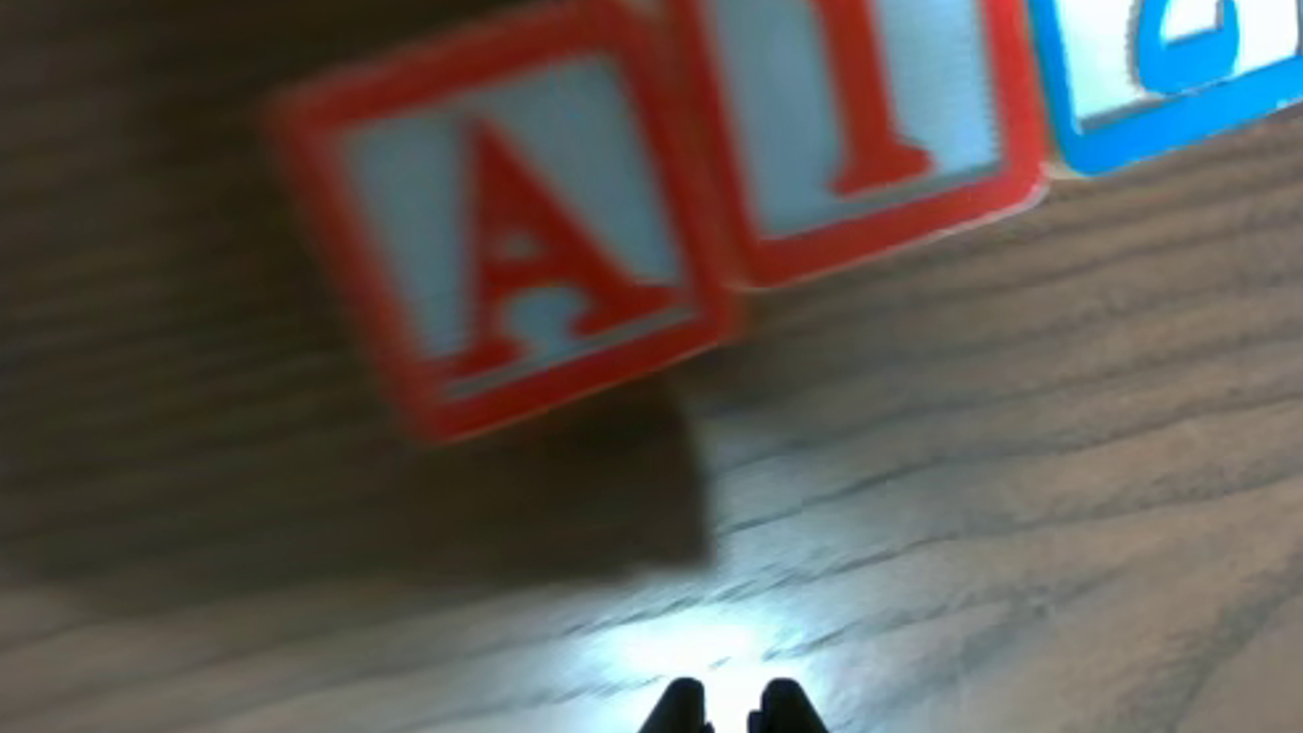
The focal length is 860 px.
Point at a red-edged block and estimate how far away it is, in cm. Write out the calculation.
Pixel: (486, 162)
Edges: (447, 37), (571, 396)
Apparent size = sqrt((571 - 447)^2 + (396 - 37)^2) = 380 px
True size ≈ 3.0 cm
Distance = focal length * true size / apparent size = 860 * 3.0 / 380 = 6.8 cm
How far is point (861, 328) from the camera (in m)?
0.109
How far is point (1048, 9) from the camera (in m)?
0.072
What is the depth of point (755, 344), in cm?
10.7
